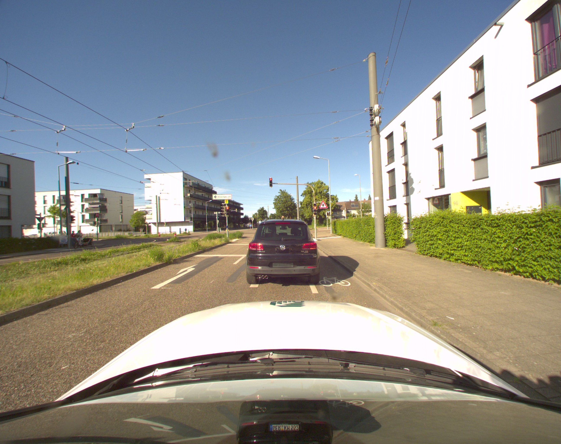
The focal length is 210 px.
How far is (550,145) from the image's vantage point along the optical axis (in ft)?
23.0

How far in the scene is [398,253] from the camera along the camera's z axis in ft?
27.8

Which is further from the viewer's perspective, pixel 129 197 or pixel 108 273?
pixel 129 197

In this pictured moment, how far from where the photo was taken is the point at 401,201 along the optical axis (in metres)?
15.6

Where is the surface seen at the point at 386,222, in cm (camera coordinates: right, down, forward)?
(522, 10, 1074)

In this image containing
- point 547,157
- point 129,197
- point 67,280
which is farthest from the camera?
point 129,197

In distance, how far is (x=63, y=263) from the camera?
363 inches

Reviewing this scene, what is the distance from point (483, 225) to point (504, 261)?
96cm

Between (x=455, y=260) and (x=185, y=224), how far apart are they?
6150 cm

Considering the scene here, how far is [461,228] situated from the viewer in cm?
616

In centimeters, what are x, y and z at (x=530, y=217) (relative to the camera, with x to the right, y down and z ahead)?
(521, -7, 445)

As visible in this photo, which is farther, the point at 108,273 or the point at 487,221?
the point at 108,273

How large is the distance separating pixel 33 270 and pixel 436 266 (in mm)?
14323

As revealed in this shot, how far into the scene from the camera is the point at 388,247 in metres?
10.6

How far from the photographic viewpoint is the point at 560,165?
6605 millimetres

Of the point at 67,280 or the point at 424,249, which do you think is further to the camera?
the point at 424,249

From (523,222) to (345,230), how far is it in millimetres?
13586

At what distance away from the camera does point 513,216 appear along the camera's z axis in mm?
4708

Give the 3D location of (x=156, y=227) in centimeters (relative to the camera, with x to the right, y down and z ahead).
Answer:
(-3425, 174, 5628)

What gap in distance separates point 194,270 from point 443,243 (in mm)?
8380

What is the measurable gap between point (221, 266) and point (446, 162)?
12.3m

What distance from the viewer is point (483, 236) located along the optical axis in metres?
5.56

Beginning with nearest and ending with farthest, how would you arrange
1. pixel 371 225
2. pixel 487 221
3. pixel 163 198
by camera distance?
pixel 487 221
pixel 371 225
pixel 163 198
